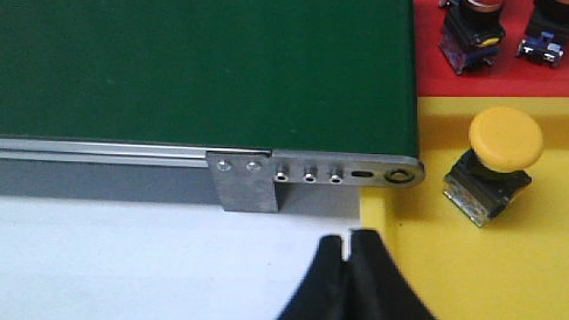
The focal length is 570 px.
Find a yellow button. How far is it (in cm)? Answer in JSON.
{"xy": [505, 134], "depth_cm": 29.4}
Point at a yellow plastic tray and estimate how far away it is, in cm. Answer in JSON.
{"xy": [520, 286], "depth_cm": 32.8}
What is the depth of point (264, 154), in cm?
29.4
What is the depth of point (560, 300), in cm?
32.5
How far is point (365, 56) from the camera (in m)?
0.331
